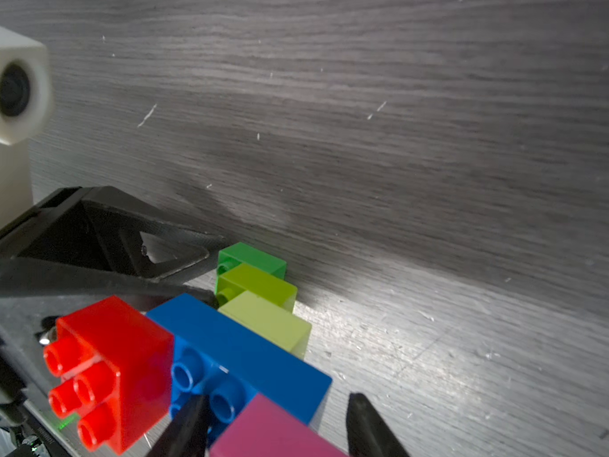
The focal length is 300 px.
1. The point at [294, 77] is how far from the point at [214, 312]? (Unit: cm) Number only.
10.3
2. Distance, the point at [377, 114] to the point at [345, 84]? (Unit: cm) Number only.
1.8
3. depth of the point at [214, 312]
(Unit: cm) Number only.
10.2
4. Which one's further back, the point at [183, 123] or the point at [28, 288]?
point at [183, 123]
5. what is distance of the point at [294, 77] to the camera
(Unit: cm) Number only.
13.9
6. Does the point at [345, 84] fall at a range of less than 20 cm from the camera?
Yep.
7. i need the depth for the point at [377, 114]
(Unit: cm) Number only.
12.8
